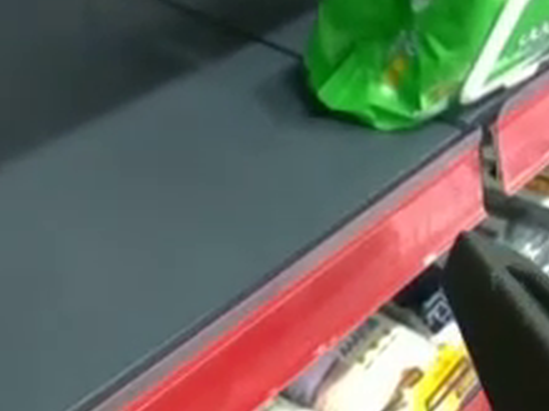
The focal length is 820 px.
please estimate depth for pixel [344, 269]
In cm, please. 39.1cm
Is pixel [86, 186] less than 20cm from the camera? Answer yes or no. No
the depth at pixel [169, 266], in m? 0.353m
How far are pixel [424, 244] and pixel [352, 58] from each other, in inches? 4.0in
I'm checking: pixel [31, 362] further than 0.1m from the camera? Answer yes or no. Yes
